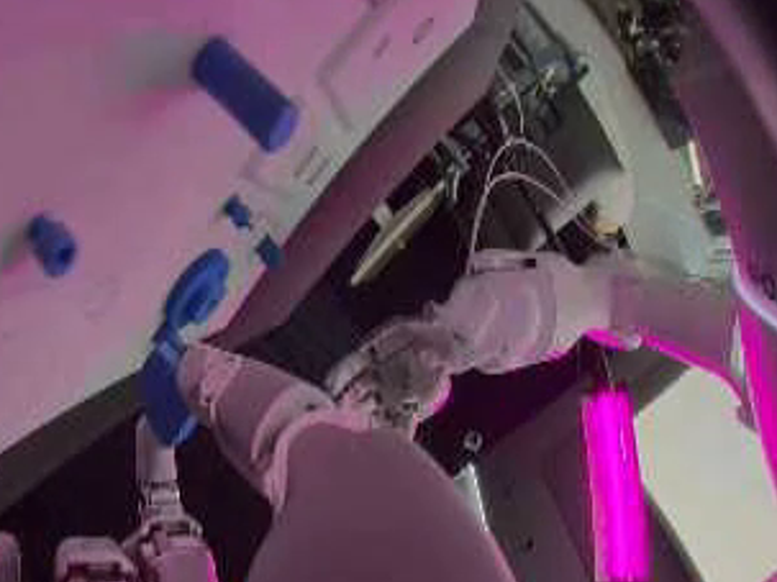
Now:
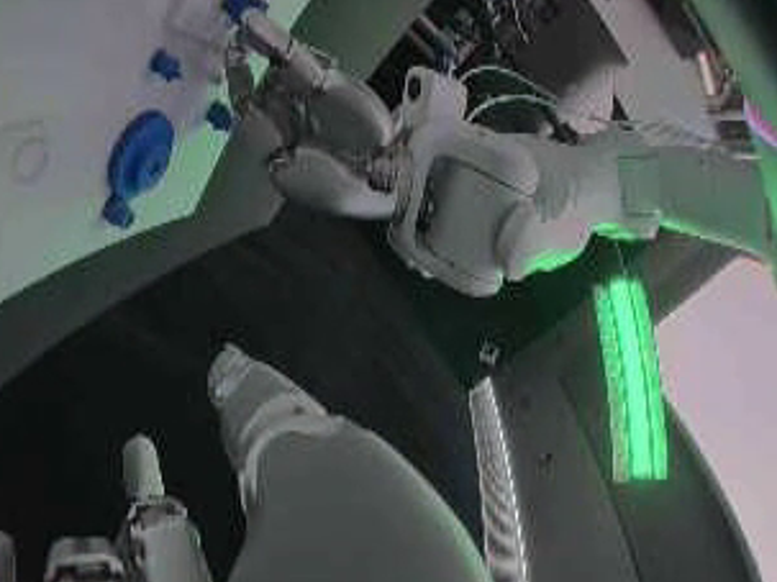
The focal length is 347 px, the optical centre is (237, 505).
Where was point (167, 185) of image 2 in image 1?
[213, 315]
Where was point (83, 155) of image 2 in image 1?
[147, 289]
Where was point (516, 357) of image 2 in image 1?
[499, 446]
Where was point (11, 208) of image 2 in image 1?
[72, 342]
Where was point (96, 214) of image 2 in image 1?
[145, 342]
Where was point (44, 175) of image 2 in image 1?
[109, 310]
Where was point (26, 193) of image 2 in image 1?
[89, 327]
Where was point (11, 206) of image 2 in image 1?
[73, 339]
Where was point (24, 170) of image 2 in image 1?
[92, 306]
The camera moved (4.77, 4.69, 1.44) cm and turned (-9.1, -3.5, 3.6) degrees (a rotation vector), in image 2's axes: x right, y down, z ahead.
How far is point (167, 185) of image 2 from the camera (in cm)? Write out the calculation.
Match in image 1: (213, 315)
Lens distortion: too large to triangulate
Estimated depth ≈ 28.1 cm
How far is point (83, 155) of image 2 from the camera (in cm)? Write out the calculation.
Match in image 1: (147, 289)
Lens distortion: too large to triangulate
Estimated depth ≈ 16.9 cm
